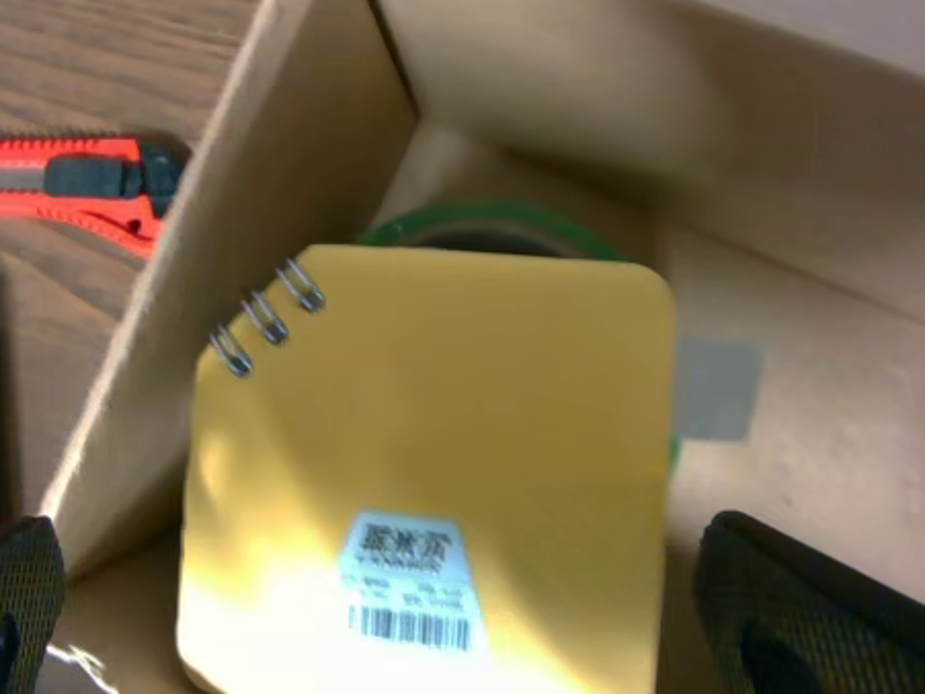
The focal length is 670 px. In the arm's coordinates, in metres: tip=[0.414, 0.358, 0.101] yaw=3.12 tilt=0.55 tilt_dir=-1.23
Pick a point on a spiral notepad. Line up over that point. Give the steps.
Spiral notepad: at (431, 491)
Going straight down, the gripper lands at: (393, 541)
Error right in the picture: about 0.006 m
Error up in the picture: about 0.008 m
Picture right, in the arm's axes = (cos(yaw), sin(yaw)) = (cos(3.12), sin(3.12)) = (-1.000, 0.022)
Picture up, in the arm's axes = (-sin(yaw), cos(yaw)) = (-0.022, -1.000)
Move = error right * picture right + error up * picture up = 0.006 * (-1.000, 0.022) + 0.008 * (-0.022, -1.000) = (-0.006, -0.008) m
Goal = tip + move = (0.414, 0.358) + (-0.006, -0.008) = (0.408, 0.350) m
Length of the move = sqrt((-0.006)^2 + (-0.008)^2) = 0.010 m
Lined up to begin with (within 0.02 m)? 0.010 < 0.02, so yes
